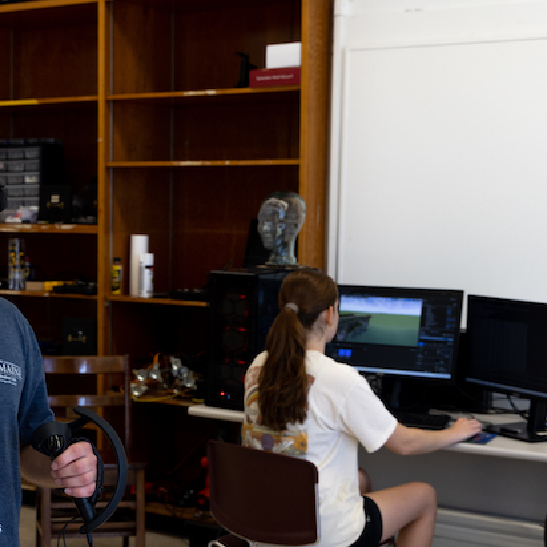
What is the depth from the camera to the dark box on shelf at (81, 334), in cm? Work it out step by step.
Edge pixels: (79, 317), (79, 355)
Actual size across the line of sight ≈ 18.2 cm
Size in the image = 355 - 317 = 38 px
Focal length ≈ 960 px
Distance from the camera = focal length · actual size / size in the image = 960 · 18.2 / 38 = 459.8 cm
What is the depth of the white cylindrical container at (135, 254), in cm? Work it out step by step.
Edge pixels: (139, 234), (136, 297)
Actual size across the line of sight ≈ 29.3 cm
Size in the image = √((139 - 136)² + (297 - 234)²) = 63 px
Distance from the camera = focal length · actual size / size in the image = 960 · 29.3 / 63 = 446.5 cm
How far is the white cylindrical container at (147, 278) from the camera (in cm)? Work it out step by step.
Edge pixels: (147, 252), (146, 298)
Actual size across the line of sight ≈ 21.0 cm
Size in the image = √((147 - 146)² + (298 - 252)²) = 46 px
Distance from the camera = focal length · actual size / size in the image = 960 · 21.0 / 46 = 438.3 cm
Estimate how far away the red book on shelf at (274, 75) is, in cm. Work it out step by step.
Edge pixels: (248, 78), (301, 75)
Actual size across the line of sight ≈ 21.9 cm
Size in the image = √((301 - 248)² + (78 - 75)²) = 53 px
Distance from the camera = focal length · actual size / size in the image = 960 · 21.9 / 53 = 396.7 cm
